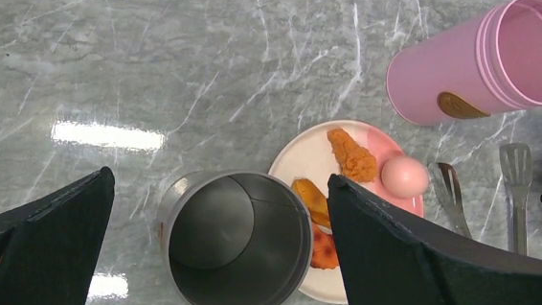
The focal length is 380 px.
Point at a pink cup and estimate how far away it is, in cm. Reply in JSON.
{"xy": [479, 68], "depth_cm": 34.9}
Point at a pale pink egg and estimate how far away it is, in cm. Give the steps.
Pixel: (404, 176)
Edges: (405, 155), (405, 198)
Apparent size = 198 - 155 = 43 px
True size ~ 4.9 cm
Distance from the camera = focal length * true size / apparent size = 380 * 4.9 / 43 = 43.3 cm
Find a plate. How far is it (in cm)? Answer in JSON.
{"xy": [306, 157], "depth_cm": 43.4}
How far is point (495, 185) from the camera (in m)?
0.505
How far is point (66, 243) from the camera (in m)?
0.109
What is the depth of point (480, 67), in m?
0.348
